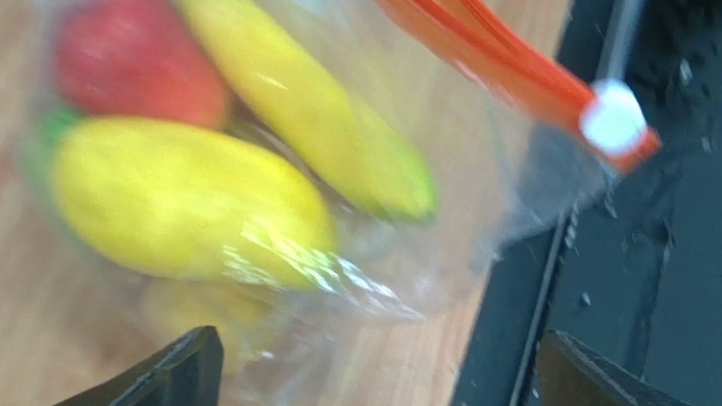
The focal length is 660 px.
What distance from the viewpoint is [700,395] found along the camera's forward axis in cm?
36.1

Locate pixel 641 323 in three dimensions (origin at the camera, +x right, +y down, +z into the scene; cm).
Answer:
(16.4, 7.0, 37.6)

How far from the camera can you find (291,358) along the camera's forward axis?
340mm

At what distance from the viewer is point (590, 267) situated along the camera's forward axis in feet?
1.277

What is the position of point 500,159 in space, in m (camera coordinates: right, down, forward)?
(0.087, -0.027, 0.414)

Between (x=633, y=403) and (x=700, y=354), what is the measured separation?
1.049 feet

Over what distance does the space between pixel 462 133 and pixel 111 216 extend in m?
0.232

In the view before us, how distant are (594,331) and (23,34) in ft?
1.212

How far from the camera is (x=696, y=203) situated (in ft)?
1.371

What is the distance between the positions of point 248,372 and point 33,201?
5.72 inches

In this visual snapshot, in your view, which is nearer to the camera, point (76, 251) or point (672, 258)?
point (76, 251)

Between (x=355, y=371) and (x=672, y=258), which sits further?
(x=672, y=258)

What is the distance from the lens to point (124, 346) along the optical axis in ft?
1.081

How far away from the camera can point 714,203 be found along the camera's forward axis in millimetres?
420

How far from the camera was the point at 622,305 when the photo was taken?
14.96 inches

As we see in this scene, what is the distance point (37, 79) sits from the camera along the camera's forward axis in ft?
1.263
